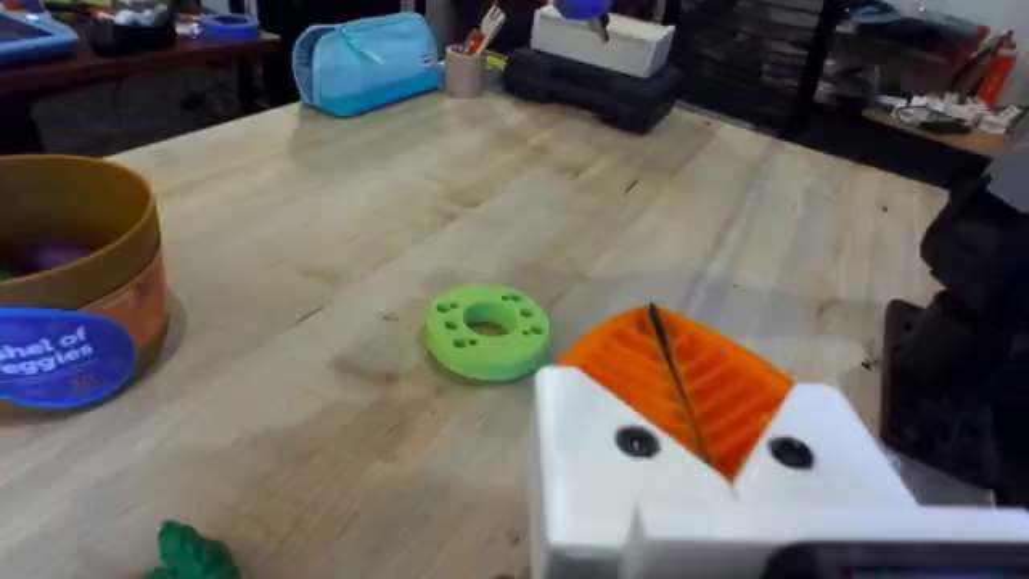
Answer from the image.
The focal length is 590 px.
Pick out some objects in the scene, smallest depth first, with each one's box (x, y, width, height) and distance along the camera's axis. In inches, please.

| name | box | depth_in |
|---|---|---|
| purple toy vegetable | [24, 243, 68, 29] | 14.2 |
| brown round basket | [0, 154, 169, 222] | 14.7 |
| green plastic ring | [426, 283, 124, 98] | 17.1 |
| light blue pencil case | [293, 13, 149, 103] | 28.8 |
| black plastic case | [503, 47, 179, 86] | 32.2 |
| white box | [531, 5, 144, 74] | 32.8 |
| beige pen cup | [445, 45, 41, 53] | 32.9 |
| blue tape roll | [198, 14, 62, 26] | 50.2 |

